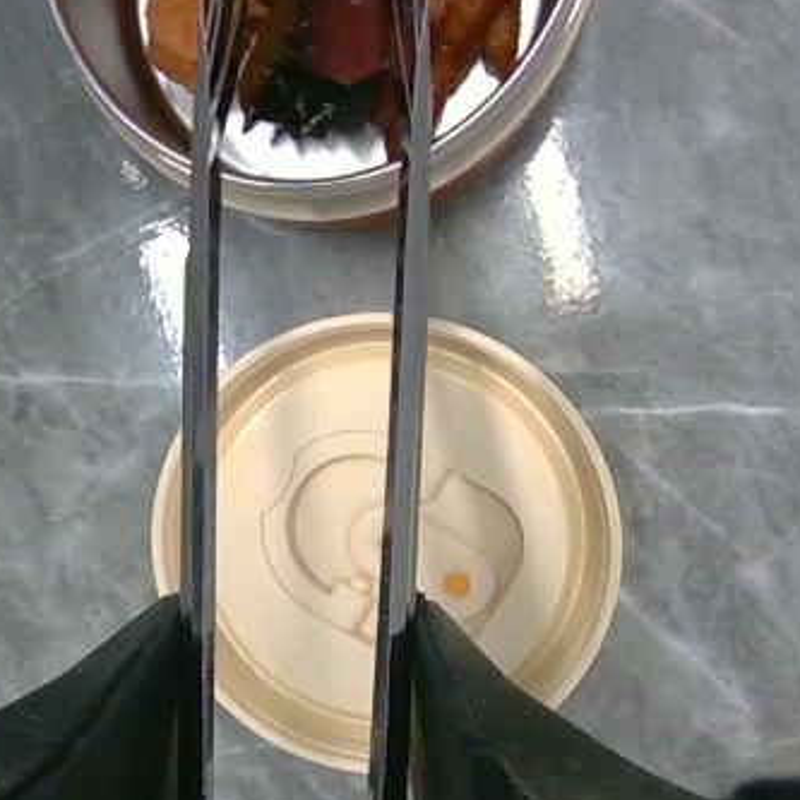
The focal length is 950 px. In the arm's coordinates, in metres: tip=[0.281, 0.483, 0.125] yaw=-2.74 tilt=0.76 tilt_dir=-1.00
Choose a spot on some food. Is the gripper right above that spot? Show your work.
Food: at (299, 92)
Where the gripper would land: (372, 523)
Gap right in the image ≈ -0.013 m
Gap up in the image ≈ 0.100 m
Image right, in the arm's axes = (cos(yaw), sin(yaw)) = (cos(-2.74), sin(-2.74)) = (-0.920, -0.391)
Image up, in the arm's axes = (-sin(yaw), cos(yaw)) = (0.391, -0.920)
Move = gap right × image right + gap up × image up = -0.013 × (-0.920, -0.391) + 0.100 × (0.391, -0.920) = (0.051, -0.087) m
Goal = tip + move = (0.281, 0.483) + (0.051, -0.087) = (0.332, 0.396) m
Distance to move = √(0.051² + (-0.087)²) = 0.101 m
Lined up (within 0.02 m)? 0.101 ≥ 0.02, so no
